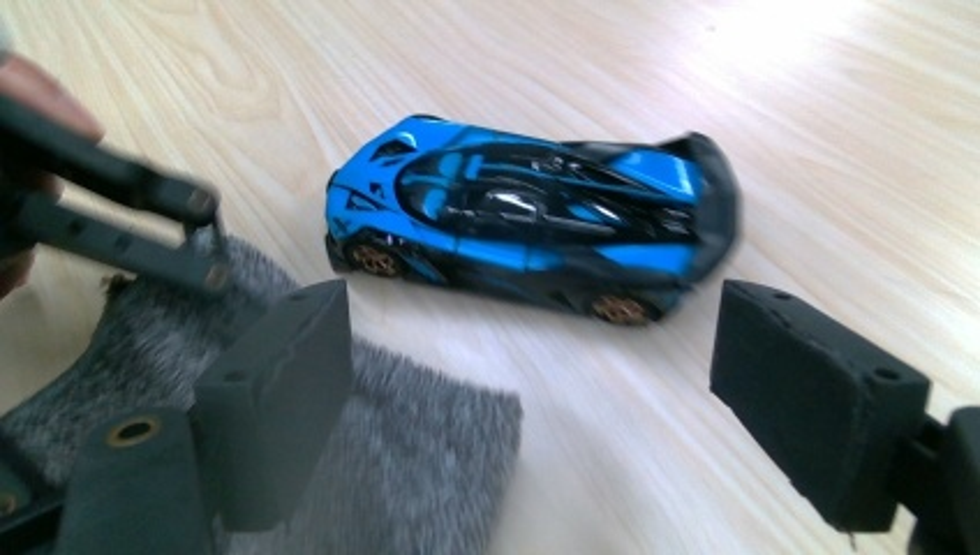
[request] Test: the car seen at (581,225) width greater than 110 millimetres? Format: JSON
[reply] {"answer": false}
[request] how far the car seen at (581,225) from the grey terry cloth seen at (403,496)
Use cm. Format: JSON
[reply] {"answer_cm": 10.2}
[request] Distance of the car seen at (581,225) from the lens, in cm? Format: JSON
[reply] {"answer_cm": 16.8}
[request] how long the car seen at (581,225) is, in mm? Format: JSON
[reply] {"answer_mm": 142}
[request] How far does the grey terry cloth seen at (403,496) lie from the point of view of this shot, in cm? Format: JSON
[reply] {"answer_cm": 14.9}
